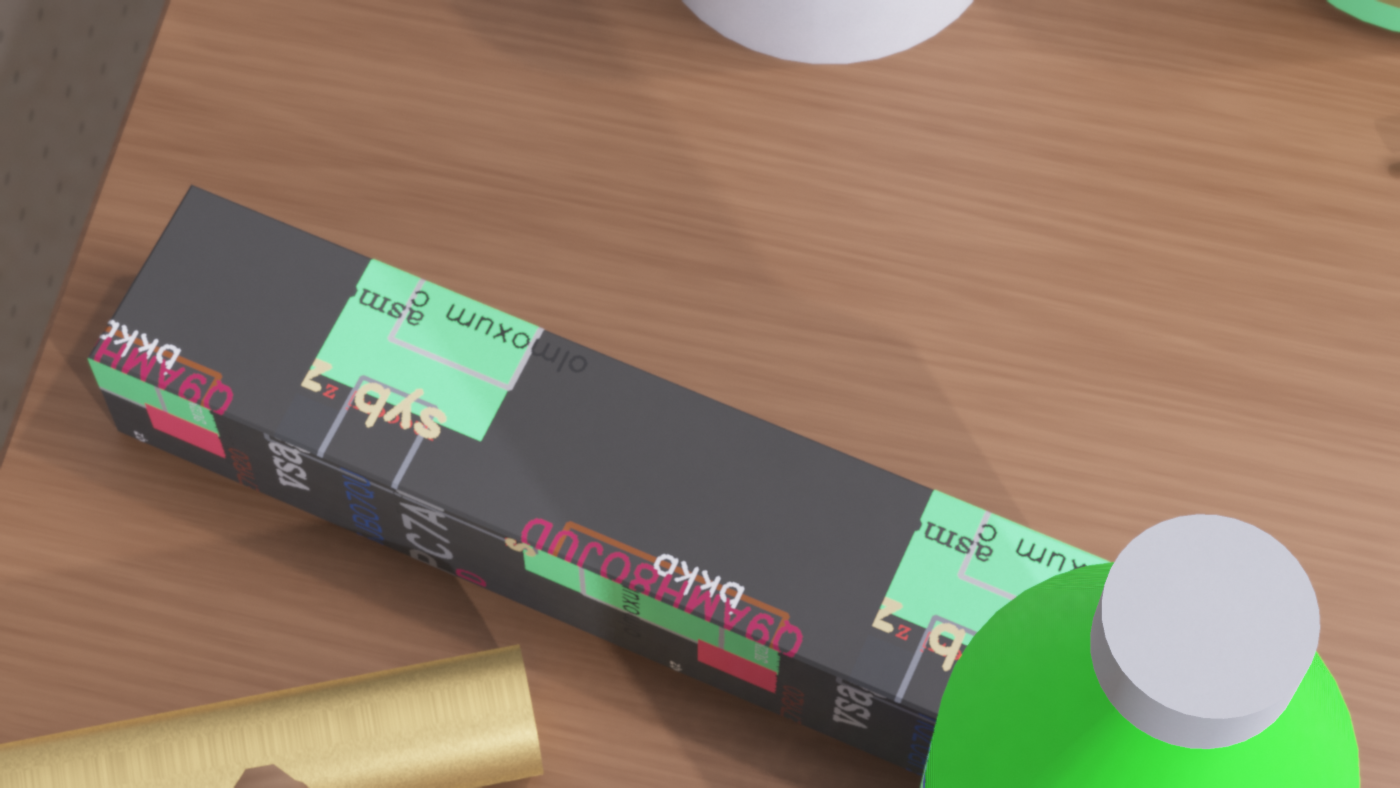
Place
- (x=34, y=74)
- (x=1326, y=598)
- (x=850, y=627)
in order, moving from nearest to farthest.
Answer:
(x=850, y=627), (x=1326, y=598), (x=34, y=74)

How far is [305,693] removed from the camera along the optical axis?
0.602 m

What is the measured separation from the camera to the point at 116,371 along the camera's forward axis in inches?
24.28

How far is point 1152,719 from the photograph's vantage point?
41.4 cm

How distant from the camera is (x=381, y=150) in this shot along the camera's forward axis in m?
0.681

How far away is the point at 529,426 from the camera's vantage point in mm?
610

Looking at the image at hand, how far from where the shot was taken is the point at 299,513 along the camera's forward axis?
2.110ft

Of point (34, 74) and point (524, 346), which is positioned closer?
point (524, 346)

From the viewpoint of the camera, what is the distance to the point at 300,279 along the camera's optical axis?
62.4cm

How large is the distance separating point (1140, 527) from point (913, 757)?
7.5cm

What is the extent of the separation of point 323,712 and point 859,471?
0.118 meters

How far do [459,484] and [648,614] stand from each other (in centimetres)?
4.6

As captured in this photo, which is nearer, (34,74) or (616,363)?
(616,363)

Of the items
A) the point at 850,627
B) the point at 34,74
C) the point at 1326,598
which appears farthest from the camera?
the point at 34,74

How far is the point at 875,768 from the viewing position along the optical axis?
620 mm

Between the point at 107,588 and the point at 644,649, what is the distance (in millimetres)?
115

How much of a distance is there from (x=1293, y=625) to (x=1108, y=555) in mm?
228

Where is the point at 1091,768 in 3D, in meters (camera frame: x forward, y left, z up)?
(0.436, -0.057, -0.054)

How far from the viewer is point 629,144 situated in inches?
26.85

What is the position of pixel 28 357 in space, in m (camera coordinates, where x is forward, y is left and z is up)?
(1.003, 0.224, 0.012)

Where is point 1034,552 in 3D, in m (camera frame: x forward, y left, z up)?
(0.599, -0.067, -0.032)

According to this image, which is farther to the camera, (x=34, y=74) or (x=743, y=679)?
(x=34, y=74)

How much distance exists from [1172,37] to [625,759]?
0.704 ft
